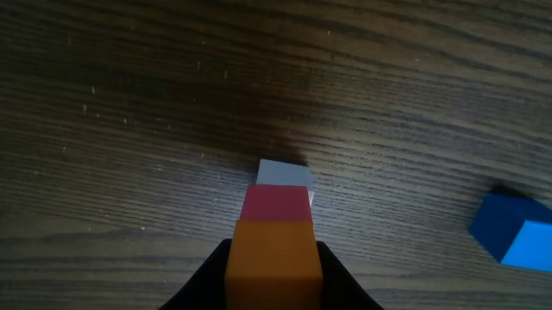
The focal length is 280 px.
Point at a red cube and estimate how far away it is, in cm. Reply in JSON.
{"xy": [276, 202], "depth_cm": 10.5}
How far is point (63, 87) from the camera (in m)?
0.134
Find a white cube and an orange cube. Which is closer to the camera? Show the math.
White cube: pixel (282, 172), depth: about 13.8 cm
Orange cube: pixel (272, 269), depth: about 7.4 cm
Compare the depths: 7.4 < 13.8
Closer to the camera: orange cube
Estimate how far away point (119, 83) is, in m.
0.133
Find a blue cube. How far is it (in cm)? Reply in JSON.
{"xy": [511, 228], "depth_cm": 12.9}
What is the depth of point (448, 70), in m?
0.125
